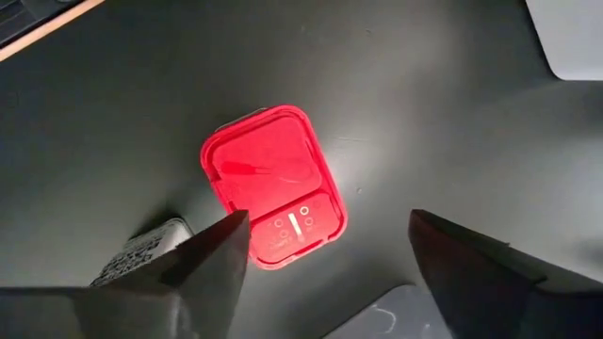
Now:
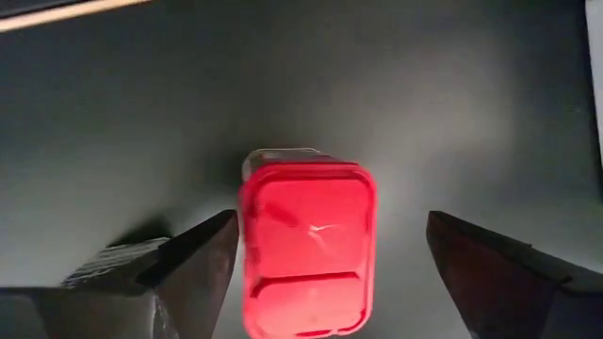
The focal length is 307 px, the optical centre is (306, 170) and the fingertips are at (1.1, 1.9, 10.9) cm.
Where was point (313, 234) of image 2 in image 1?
[271, 174]
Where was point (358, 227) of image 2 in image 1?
[304, 153]
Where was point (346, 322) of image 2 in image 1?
[331, 229]
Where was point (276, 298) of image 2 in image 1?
[265, 232]
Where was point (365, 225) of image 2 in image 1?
[308, 149]
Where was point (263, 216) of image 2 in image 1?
[224, 176]
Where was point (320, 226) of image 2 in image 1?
[273, 165]
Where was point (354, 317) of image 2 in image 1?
[336, 223]
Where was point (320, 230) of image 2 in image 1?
[274, 168]
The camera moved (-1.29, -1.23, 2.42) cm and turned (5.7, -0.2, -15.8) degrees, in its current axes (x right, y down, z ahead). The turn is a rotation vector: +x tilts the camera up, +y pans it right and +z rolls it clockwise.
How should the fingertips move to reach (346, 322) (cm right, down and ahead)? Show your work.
Same point in image 1: (331, 229)
Lens distortion: small
Without the rotation = (331, 229) rotated by (-5.7, 0.2, 15.8) degrees = (311, 266)
Disparity in y = 266 - 322 = -56 px
Pixels from centre = 266 - 170 = 96 px
Depth = (focal length * move down - pixels from centre * move ahead) / disparity = (307 * (-1.23) - 96 * 2.42) / (-56) = (-377.61 - 232.32) / (-56) = -609.93 / (-56) = 10.9 cm
Right of the camera = (x - centre x) * depth / focal length = (346 - 306) * 10.9 / 307 = 1.4 cm
Down from the camera = (y - centre y) * depth / focal length = (322 - 170) * 10.9 / 307 = 5.4 cm
From the fingertips = (right, down, depth) - fingertips = (1.4, 5.4, 10.9) - (1.1, 1.9, 10.9) = (0.3, 3.5, 0.0) cm
Would the fingertips close on that exact spot? no
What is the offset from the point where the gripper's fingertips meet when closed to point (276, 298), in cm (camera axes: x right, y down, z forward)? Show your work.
Same point in image 1: (265, 232)
Lens distortion: small
Without the rotation = (265, 232) rotated by (-5.7, 0.2, 15.8) degrees = (245, 250)
Disparity in y = 250 - 298 = -48 px
Pixels from centre = 250 - 170 = 80 px
Depth = (focal length * move down - pixels from centre * move ahead) / disparity = (307 * (-1.23) - 80 * 2.42) / (-48) = (-377.61 - 193.6) / (-48) = -571.21 / (-48) = 11.9 cm
Right of the camera = (x - centre x) * depth / focal length = (276 - 306) * 11.9 / 307 = -1.2 cm
Down from the camera = (y - centre y) * depth / focal length = (298 - 170) * 11.9 / 307 = 5.0 cm
From the fingertips = (right, down, depth) - fingertips = (-1.2, 5.0, 11.9) - (1.1, 1.9, 10.9) = (-2.3, 3.1, 1.0) cm
Would the fingertips close on that exact spot? no
